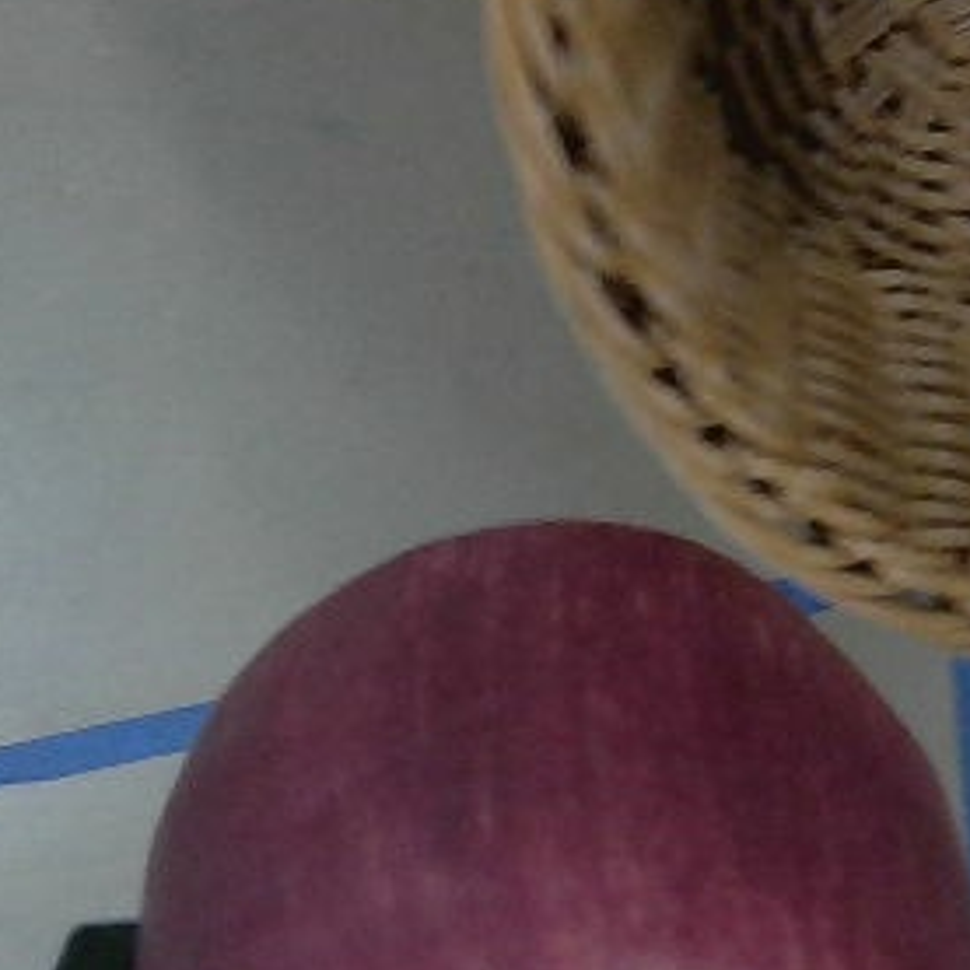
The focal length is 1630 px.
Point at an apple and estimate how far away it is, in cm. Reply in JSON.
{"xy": [558, 919], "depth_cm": 11.1}
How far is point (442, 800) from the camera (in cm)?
11.9
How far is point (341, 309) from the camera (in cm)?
30.1
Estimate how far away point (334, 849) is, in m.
0.120
